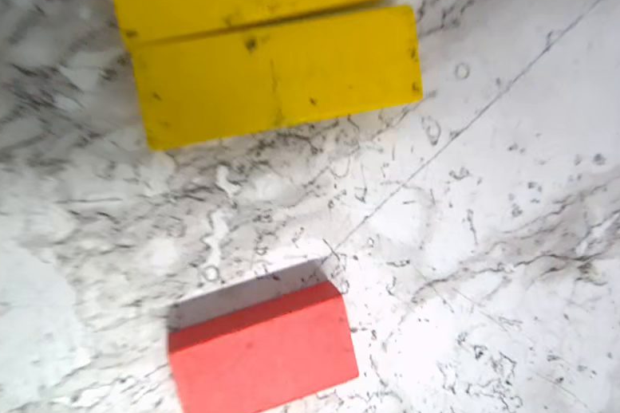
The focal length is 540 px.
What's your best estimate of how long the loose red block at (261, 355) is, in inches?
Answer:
2.3
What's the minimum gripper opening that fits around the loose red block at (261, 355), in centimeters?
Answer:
3.2
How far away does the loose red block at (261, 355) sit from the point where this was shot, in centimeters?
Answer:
17.5
